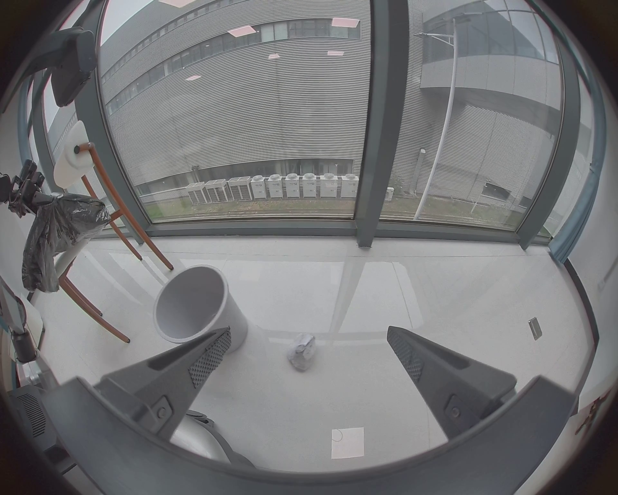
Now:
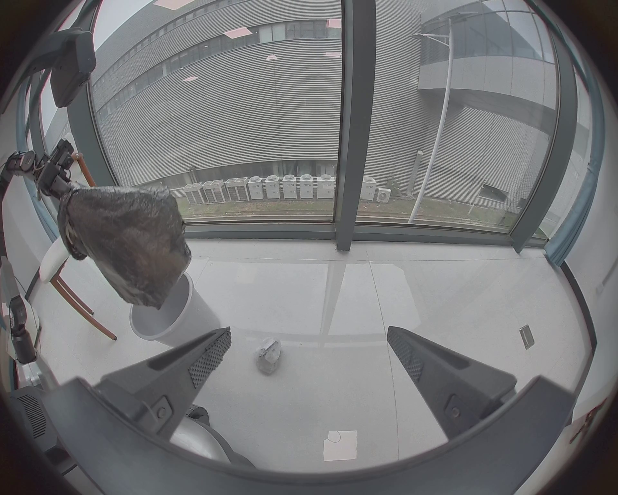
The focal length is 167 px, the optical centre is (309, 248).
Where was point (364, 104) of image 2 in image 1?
[393, 107]
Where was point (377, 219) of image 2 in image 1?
[394, 218]
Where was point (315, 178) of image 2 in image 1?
[337, 176]
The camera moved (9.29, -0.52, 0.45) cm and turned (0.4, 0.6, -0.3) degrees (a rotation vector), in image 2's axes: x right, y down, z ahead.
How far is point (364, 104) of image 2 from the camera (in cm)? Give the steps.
Match in image 1: (393, 107)
Lens distortion: too large to triangulate
Depth ≈ 37.2 cm
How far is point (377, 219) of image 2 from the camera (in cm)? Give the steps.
Match in image 1: (394, 218)
Lens distortion: too large to triangulate
Depth ≈ 83.7 cm
